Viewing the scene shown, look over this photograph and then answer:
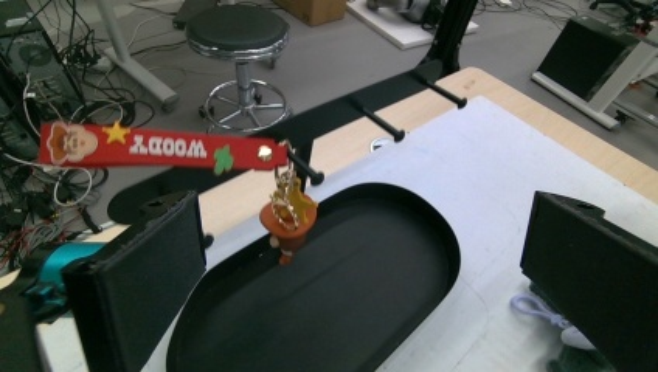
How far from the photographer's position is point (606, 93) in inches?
65.30

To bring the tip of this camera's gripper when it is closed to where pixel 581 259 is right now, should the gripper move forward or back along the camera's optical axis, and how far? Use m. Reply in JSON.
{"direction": "back", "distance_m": 0.036}

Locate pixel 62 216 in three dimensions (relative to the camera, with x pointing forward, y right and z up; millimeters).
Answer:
(1065, -850, -96)

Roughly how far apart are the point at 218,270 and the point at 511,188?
1.266 ft

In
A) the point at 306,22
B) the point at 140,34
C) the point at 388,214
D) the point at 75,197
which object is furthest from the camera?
the point at 306,22

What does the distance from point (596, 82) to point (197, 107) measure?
76.69 inches

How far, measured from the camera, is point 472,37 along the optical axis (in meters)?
2.21

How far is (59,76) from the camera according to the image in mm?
1252

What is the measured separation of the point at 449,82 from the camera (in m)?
0.65

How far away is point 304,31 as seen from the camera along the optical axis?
2.02 m

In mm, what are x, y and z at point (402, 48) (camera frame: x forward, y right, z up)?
(2000, 437, 819)

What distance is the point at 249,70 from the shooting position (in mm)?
1205

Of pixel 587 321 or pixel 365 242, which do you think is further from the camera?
pixel 365 242

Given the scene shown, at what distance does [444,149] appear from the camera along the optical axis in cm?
49.2

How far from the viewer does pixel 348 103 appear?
0.728 feet

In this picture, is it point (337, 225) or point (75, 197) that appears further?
point (75, 197)

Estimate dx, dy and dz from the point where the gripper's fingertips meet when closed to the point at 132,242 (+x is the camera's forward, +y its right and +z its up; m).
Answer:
(-0.050, -0.047, -0.003)

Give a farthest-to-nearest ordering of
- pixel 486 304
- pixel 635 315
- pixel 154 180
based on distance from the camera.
pixel 486 304, pixel 154 180, pixel 635 315

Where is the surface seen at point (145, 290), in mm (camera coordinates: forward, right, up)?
(67, -37, -21)

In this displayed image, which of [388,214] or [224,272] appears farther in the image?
[388,214]

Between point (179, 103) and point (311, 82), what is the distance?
0.62 meters

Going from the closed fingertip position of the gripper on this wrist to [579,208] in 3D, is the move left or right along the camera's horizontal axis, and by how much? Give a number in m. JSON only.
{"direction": "right", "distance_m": 0.052}

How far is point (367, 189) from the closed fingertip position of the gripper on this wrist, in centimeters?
28.5

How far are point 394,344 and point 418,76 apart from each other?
22.7 centimetres

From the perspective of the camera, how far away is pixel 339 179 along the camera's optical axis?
0.43 meters

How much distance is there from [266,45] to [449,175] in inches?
30.48

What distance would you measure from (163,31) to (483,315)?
2108 millimetres
